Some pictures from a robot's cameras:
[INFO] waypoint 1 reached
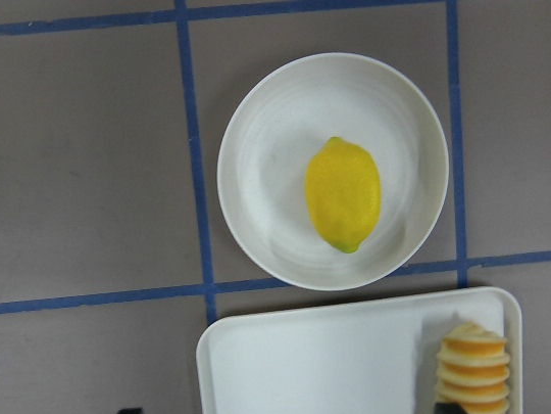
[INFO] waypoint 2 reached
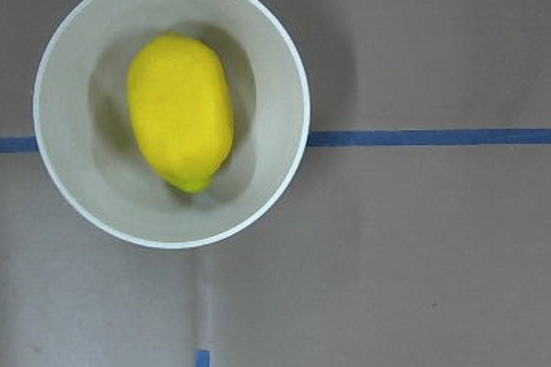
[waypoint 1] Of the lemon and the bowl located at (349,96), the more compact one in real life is the lemon.
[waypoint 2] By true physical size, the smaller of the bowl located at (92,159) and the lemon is the lemon.
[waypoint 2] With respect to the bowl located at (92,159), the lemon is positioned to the right in the frame.
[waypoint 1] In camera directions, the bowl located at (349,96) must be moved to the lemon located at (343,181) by 0.5 in left, 3.1 in down and 1.7 in back.
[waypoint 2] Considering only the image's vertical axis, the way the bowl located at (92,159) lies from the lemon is down.
